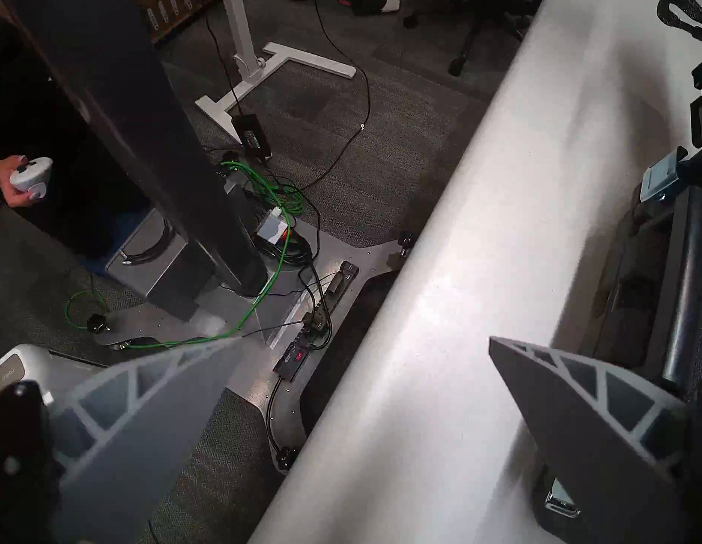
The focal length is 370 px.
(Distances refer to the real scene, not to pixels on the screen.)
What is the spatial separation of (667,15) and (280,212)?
37.86 inches

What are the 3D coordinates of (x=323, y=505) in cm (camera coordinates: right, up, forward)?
(-1.7, -13.7, 20.9)

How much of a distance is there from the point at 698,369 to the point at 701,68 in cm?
18.1

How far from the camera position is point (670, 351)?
133 mm

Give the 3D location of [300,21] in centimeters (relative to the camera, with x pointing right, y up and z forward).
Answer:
(-26.4, 125.5, 167.6)

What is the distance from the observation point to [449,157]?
1358 millimetres

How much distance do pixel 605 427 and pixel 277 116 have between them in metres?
1.567

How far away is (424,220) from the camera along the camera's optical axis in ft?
4.086

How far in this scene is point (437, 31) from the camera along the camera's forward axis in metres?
1.660

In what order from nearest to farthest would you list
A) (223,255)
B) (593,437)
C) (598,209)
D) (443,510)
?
(593,437)
(443,510)
(598,209)
(223,255)

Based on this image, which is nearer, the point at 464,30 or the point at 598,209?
the point at 598,209

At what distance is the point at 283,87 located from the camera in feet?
4.919

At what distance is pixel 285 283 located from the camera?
1039 millimetres

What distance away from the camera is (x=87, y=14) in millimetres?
256

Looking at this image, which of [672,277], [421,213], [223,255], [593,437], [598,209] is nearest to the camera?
[593,437]

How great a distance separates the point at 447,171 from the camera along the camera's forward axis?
4.361ft

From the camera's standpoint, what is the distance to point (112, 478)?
6.0 cm

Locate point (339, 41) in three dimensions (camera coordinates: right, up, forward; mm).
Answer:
(-63, 1102, 1617)

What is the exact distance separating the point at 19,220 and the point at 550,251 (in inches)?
72.39

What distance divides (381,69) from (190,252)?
1.203 meters

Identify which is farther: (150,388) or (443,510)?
(443,510)

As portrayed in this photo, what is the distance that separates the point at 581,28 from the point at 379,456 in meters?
0.525

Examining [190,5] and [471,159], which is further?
[190,5]
